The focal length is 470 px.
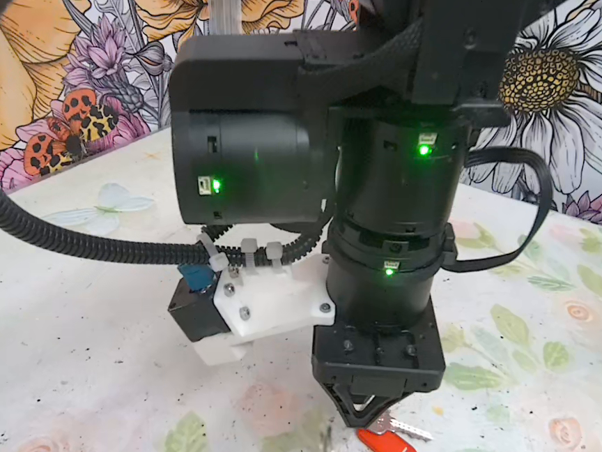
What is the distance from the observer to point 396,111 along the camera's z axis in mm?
189

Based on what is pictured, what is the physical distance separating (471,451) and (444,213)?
19.4 centimetres

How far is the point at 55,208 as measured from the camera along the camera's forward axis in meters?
0.559

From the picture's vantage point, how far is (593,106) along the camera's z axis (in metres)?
0.618

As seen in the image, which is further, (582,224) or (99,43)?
(99,43)

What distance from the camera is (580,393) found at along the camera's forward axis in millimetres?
361

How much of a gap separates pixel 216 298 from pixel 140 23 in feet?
1.985

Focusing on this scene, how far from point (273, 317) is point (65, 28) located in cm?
55.4

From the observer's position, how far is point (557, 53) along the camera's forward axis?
0.622m

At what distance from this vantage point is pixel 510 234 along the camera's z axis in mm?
557

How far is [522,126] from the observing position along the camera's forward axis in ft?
2.215

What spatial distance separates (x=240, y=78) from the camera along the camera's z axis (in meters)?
0.176

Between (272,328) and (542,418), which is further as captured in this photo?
(542,418)

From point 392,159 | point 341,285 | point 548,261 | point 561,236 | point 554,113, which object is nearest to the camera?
point 392,159

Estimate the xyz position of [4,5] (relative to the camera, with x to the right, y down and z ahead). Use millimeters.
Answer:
(-80, -55, 139)

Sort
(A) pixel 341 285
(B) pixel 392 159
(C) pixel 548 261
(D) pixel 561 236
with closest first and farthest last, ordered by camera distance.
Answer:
1. (B) pixel 392 159
2. (A) pixel 341 285
3. (C) pixel 548 261
4. (D) pixel 561 236

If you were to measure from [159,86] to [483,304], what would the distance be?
0.604 metres

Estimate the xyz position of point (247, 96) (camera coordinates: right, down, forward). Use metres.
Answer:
(-0.019, -0.043, 0.180)

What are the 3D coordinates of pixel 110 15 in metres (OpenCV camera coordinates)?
(-0.257, -0.264, 0.689)

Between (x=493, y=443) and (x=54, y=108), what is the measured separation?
2.084ft

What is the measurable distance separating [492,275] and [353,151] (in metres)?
0.347

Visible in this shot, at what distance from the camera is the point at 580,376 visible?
37.6cm

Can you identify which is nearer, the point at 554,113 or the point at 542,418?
the point at 542,418
